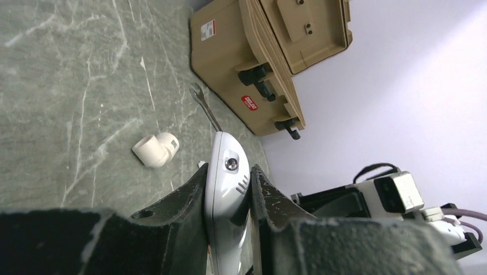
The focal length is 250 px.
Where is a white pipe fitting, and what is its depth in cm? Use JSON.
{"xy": [156, 148], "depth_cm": 32.9}
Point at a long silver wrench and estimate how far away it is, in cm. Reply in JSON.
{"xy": [197, 91], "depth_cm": 56.6}
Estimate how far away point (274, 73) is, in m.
0.576
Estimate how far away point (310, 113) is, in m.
0.929
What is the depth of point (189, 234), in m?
0.078
